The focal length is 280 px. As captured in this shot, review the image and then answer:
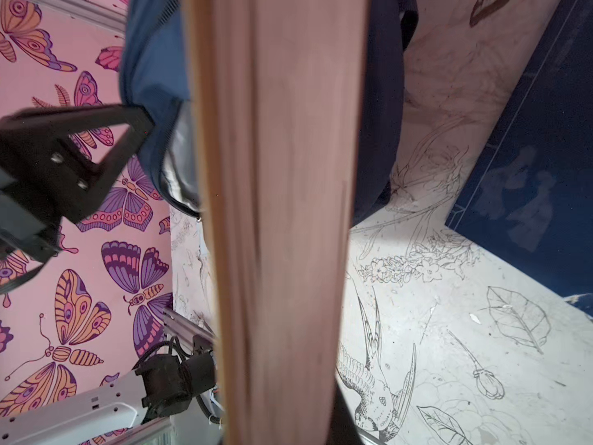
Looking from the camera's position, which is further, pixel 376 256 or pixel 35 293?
pixel 35 293

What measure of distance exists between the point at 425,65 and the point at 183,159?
231 mm

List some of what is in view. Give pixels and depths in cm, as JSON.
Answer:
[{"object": "dark blue book", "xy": [582, 141], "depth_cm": 17.7}]

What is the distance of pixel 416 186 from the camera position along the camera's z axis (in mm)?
267

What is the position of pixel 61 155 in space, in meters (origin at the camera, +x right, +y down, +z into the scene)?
(-0.155, -0.041, 0.175)

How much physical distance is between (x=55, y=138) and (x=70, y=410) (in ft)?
1.281

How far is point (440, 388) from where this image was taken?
263mm

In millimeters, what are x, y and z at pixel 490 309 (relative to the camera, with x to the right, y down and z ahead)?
(157, 66, 233)

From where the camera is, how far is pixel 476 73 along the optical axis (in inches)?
8.97

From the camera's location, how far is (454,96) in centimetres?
24.0

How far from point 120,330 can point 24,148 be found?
703mm

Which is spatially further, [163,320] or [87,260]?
[163,320]

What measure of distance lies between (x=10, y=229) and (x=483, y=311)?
1.097ft

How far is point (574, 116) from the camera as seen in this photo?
18.1 cm

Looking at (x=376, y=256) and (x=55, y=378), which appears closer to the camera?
(x=376, y=256)

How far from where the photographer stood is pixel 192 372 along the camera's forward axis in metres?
0.515

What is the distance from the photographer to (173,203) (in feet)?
0.815

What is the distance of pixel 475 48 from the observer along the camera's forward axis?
0.227 m
